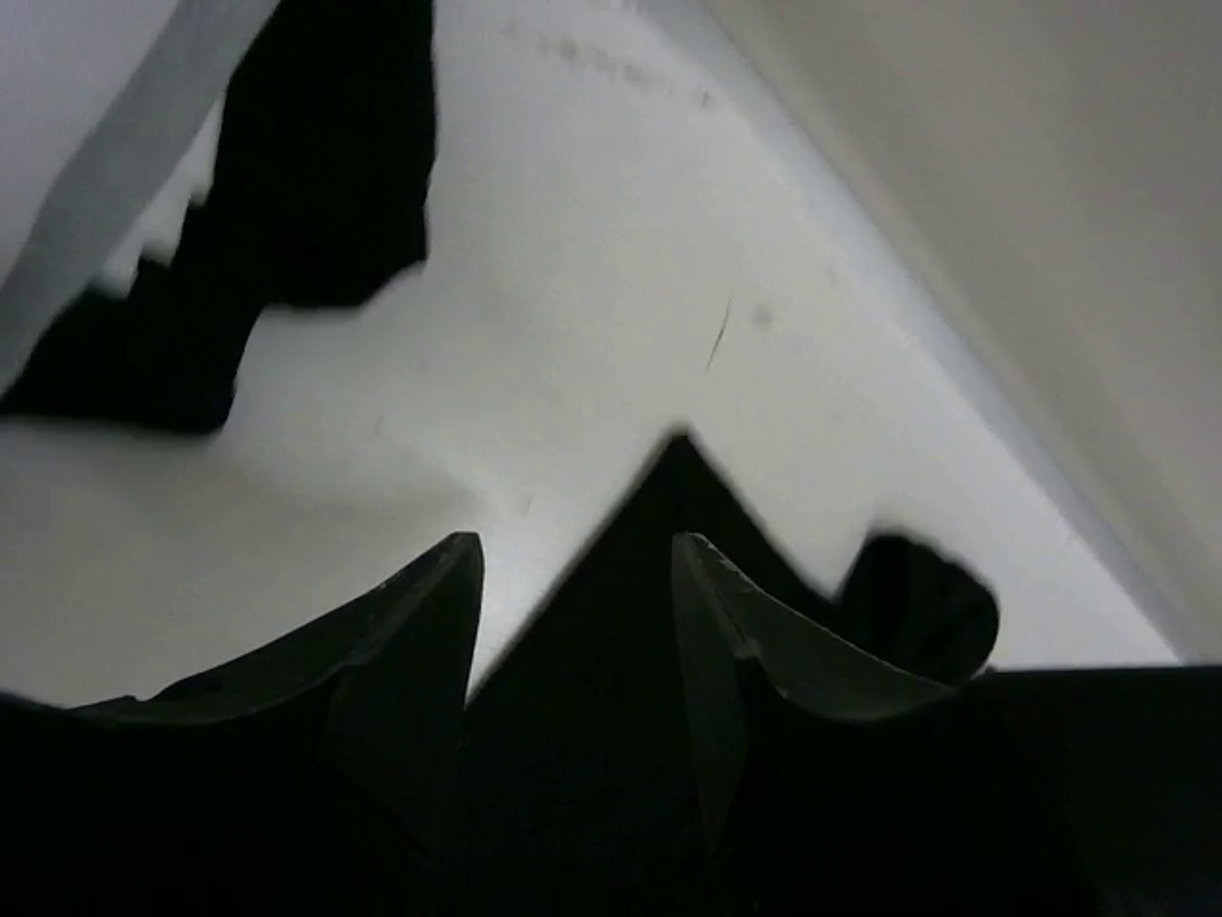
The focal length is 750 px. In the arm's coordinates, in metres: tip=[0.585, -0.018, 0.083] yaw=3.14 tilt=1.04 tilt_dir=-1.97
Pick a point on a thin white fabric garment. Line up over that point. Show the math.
Thin white fabric garment: at (111, 86)
Where the gripper would land: (461, 539)
Offset right in the image ≈ -0.081 m
Offset up in the image ≈ 0.100 m
Image right, in the arm's axes = (cos(yaw), sin(yaw)) = (cos(3.14), sin(3.14)) = (-1.000, 0.002)
Image up, in the arm's axes = (-sin(yaw), cos(yaw)) = (-0.002, -1.000)
Move = offset right × image right + offset up × image up = -0.081 × (-1.000, 0.002) + 0.100 × (-0.002, -1.000) = (0.081, -0.100) m
Goal = tip + move = (0.585, -0.018) + (0.081, -0.100) = (0.666, -0.118) m
Distance to move = √(0.081² + (-0.100)²) = 0.129 m
Lined up to begin with (within 0.02 m)? 0.129 ≥ 0.02, so no
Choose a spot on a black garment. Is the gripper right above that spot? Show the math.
Black garment: at (312, 214)
Where the gripper would land: (461, 539)
Offset right in the image ≈ -0.046 m
Offset up in the image ≈ 0.068 m
Image right, in the arm's axes = (cos(yaw), sin(yaw)) = (cos(3.14), sin(3.14)) = (-1.000, 0.002)
Image up, in the arm's axes = (-sin(yaw), cos(yaw)) = (-0.002, -1.000)
Move = offset right × image right + offset up × image up = -0.046 × (-1.000, 0.002) + 0.068 × (-0.002, -1.000) = (0.046, -0.068) m
Goal = tip + move = (0.585, -0.018) + (0.046, -0.068) = (0.631, -0.086) m
Distance to move = √(0.046² + (-0.068)²) = 0.082 m
Lined up (within 0.02 m)? 0.082 ≥ 0.02, so no
